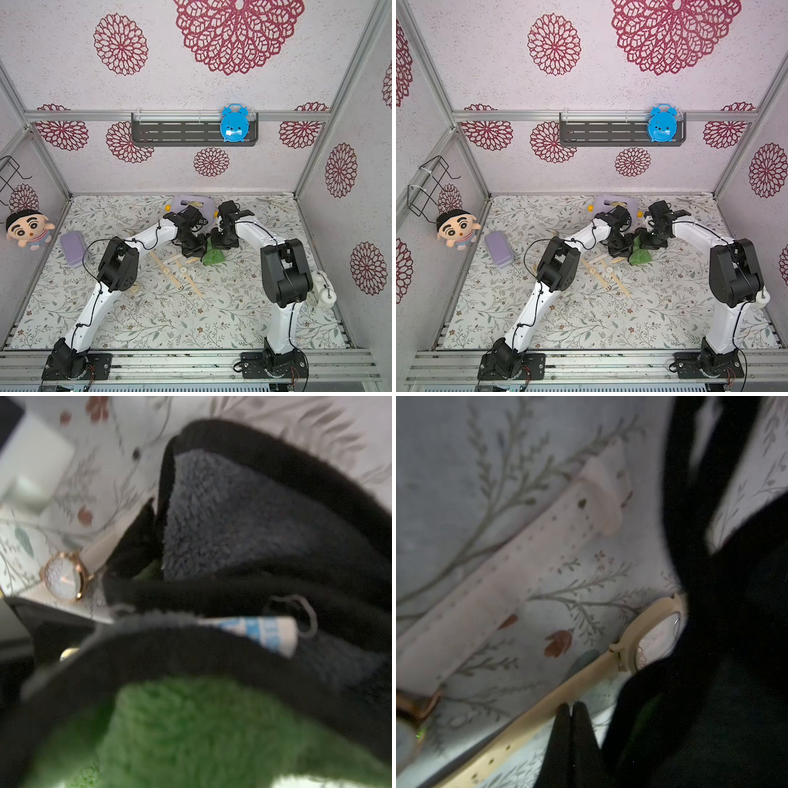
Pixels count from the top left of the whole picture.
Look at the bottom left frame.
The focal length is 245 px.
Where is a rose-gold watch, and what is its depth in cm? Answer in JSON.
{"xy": [65, 578], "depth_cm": 17.0}
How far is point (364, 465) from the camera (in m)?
0.115
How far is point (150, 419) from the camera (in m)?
0.136
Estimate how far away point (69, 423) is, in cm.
14.9
